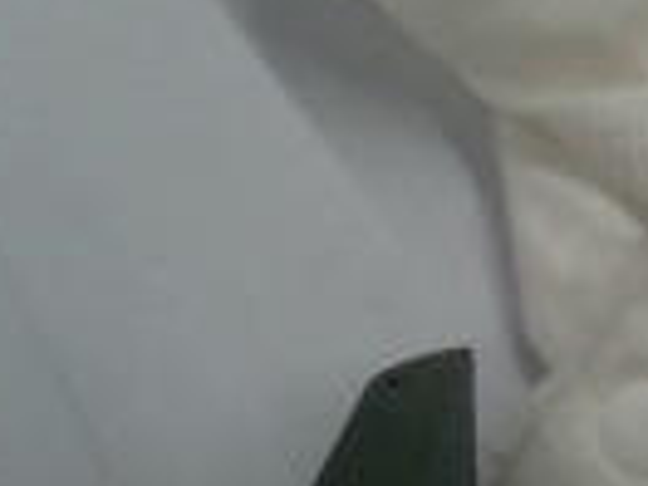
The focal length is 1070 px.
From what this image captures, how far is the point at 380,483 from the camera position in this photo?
0.248 feet

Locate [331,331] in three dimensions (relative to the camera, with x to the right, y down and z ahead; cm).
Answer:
(0.1, 1.1, 13.0)

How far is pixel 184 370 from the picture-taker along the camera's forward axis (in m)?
0.130

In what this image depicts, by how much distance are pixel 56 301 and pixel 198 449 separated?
2.6cm

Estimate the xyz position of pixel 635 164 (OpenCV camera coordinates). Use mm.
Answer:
(32, -8, 108)

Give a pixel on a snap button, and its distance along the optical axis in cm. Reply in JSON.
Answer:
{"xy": [645, 429], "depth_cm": 8.8}

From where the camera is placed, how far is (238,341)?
0.131m

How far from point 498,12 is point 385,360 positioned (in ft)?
0.137

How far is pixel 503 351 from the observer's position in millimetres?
118

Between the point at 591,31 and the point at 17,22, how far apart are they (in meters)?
0.081

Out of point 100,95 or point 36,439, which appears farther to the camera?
point 100,95

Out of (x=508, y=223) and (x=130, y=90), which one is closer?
(x=508, y=223)

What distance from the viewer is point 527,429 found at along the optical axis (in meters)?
0.094

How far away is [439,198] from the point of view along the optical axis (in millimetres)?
137

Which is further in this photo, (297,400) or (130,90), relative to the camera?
(130,90)

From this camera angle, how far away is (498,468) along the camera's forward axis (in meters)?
0.103

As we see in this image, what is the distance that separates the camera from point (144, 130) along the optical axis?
0.147m
